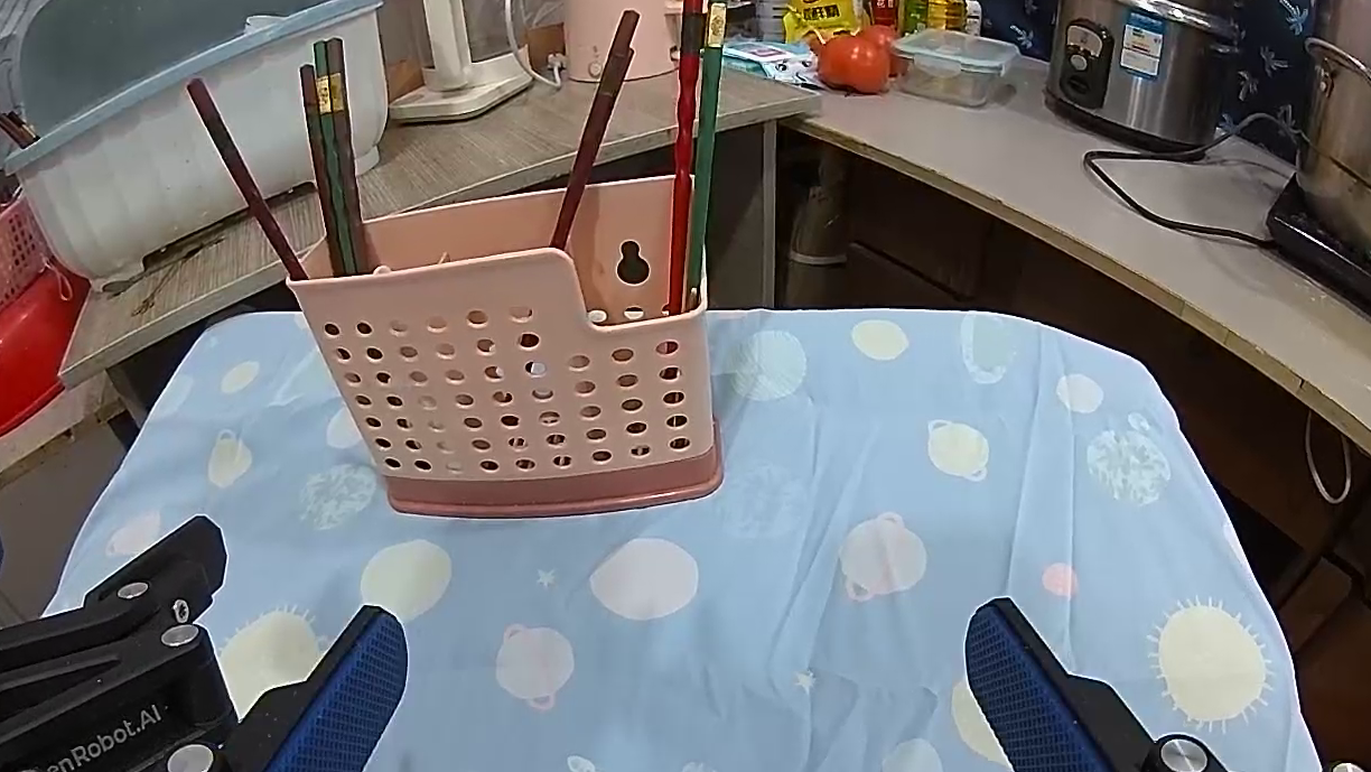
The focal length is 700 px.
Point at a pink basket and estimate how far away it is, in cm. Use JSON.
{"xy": [505, 372], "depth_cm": 29.4}
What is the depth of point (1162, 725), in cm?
22.3
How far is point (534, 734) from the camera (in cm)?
26.0
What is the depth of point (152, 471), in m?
0.377
